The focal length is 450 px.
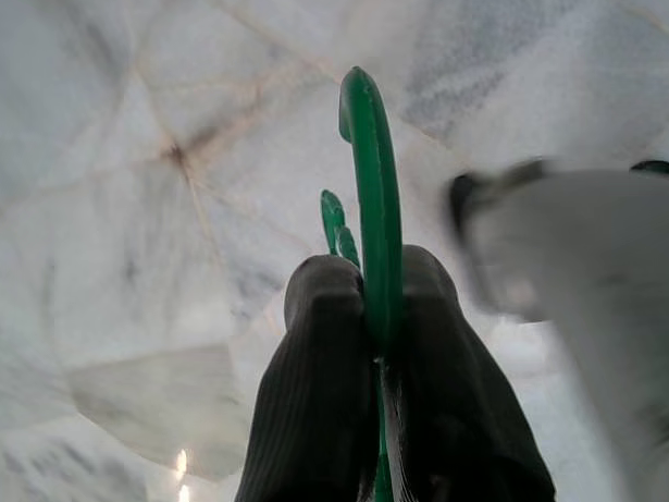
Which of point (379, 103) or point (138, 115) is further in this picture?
point (138, 115)

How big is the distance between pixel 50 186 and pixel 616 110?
885 millimetres

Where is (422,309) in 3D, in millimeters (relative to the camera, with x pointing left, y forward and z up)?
(-14, 68, -9)

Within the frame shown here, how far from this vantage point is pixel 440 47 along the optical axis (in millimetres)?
578

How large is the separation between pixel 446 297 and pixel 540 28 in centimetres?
61.1

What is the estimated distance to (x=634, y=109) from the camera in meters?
0.550

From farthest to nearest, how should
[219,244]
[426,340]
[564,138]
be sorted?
[219,244]
[564,138]
[426,340]

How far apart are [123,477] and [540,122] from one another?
97.1cm

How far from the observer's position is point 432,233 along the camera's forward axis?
0.628 metres

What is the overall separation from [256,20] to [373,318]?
65.3cm

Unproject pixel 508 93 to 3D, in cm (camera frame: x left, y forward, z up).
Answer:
(-22.8, 57.3, 20.7)

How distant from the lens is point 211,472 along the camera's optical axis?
0.832 meters

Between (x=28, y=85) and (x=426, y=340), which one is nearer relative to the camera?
(x=426, y=340)

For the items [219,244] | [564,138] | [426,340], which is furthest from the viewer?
[219,244]

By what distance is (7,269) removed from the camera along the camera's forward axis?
83.2 centimetres

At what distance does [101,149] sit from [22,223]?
0.794 ft

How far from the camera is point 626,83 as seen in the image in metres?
0.546

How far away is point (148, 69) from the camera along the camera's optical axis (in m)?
0.663

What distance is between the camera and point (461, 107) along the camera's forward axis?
58.7 cm

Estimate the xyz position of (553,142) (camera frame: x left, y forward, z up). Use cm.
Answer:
(-28.7, 57.4, 14.3)

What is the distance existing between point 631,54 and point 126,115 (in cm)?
71.2

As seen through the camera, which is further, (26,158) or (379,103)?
(26,158)

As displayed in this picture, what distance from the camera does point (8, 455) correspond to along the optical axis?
91.4cm
